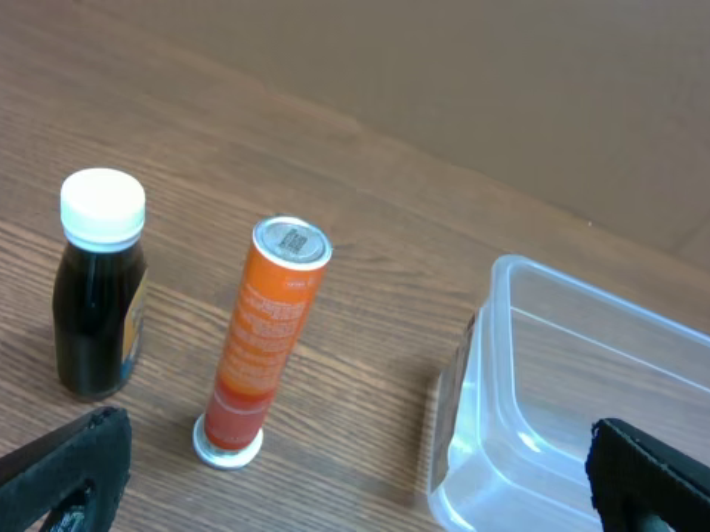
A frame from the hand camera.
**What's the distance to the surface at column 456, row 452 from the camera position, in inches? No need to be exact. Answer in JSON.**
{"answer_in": 9}

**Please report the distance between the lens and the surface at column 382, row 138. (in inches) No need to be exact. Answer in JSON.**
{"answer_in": 23}

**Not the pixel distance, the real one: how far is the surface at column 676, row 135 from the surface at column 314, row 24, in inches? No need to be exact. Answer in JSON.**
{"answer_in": 17}

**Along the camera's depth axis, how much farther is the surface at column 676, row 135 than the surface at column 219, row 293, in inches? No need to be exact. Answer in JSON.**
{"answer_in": 9}

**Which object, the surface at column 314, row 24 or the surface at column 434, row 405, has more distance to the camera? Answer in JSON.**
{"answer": "surface at column 314, row 24"}

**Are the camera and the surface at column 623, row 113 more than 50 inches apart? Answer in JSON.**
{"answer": false}

